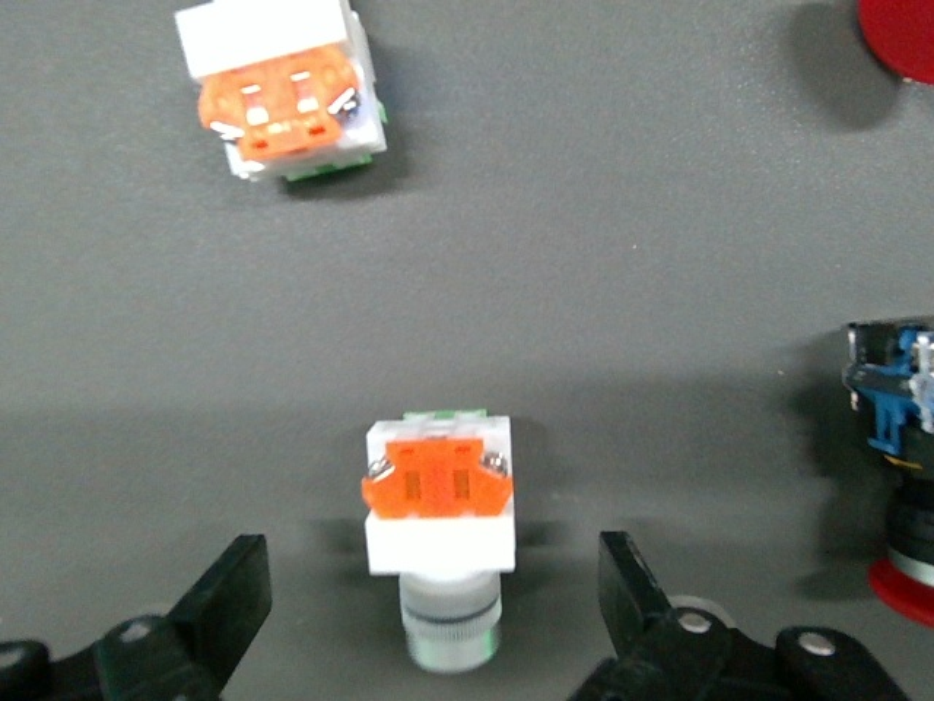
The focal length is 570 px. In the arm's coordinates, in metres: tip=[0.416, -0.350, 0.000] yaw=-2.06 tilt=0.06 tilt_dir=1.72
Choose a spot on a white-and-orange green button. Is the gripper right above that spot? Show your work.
White-and-orange green button: at (437, 533)
Going straight down, the gripper lands at: (435, 570)
Offset right in the image ≈ 0.003 m
Offset up in the image ≈ 0.021 m
Image right, in the arm's axes = (cos(yaw), sin(yaw)) = (cos(-2.06), sin(-2.06)) = (-0.470, -0.883)
Image up, in the arm's axes = (-sin(yaw), cos(yaw)) = (0.883, -0.470)
Move = offset right · image right + offset up · image up = 0.003 · (-0.470, -0.883) + 0.021 · (0.883, -0.470) = (0.017, -0.013) m
Goal = tip + move = (0.416, -0.350) + (0.017, -0.013) = (0.433, -0.363) m
Length of the move = √(0.017² + (-0.013)²) = 0.021 m
Lined up (within 0.02 m)? 0.021 ≥ 0.02, so no
